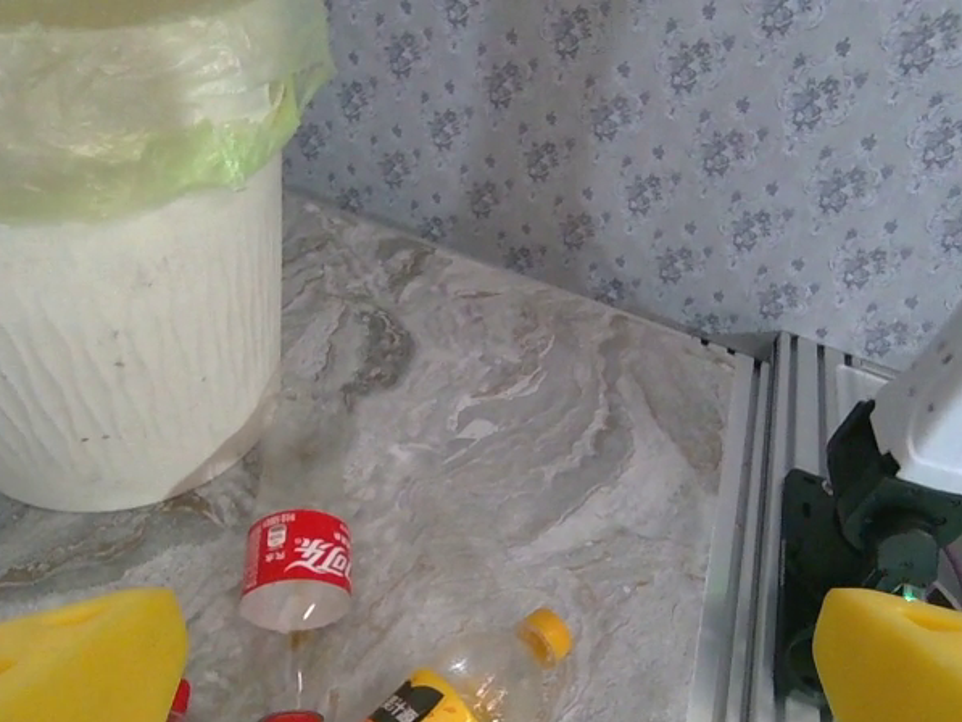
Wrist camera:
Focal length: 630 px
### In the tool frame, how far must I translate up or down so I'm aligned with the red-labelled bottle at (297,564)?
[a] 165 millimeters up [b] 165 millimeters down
[b] 165 millimeters down

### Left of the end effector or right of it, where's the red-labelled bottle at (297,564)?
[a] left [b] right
[a] left

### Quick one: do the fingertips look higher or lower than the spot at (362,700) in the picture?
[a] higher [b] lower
[a] higher

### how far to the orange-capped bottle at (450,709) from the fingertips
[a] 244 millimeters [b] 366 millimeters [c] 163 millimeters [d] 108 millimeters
[a] 244 millimeters

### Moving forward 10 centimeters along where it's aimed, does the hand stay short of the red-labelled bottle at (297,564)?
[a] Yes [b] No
[a] Yes

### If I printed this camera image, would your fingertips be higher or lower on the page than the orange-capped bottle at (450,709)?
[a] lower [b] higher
[b] higher

